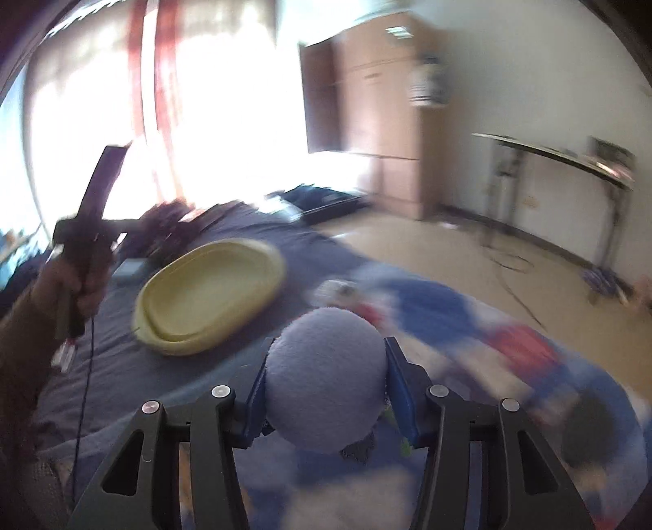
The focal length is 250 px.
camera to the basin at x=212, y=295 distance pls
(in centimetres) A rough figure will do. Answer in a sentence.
From where the picture was taken, the basin at x=212, y=295 is about 40 cm away.

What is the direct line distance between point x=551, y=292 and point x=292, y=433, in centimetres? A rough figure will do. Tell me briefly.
Straight-line distance, point x=551, y=292 to point x=292, y=433: 139 cm.

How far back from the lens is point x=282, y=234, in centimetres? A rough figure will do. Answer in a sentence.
Point x=282, y=234 is at a depth of 57 cm.

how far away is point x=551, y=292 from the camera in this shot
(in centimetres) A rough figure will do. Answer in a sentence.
From the lens, point x=551, y=292 is about 92 cm away.

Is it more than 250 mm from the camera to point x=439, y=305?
yes

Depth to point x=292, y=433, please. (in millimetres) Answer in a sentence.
Relative to the camera, point x=292, y=433 sits at a depth of 83 mm.

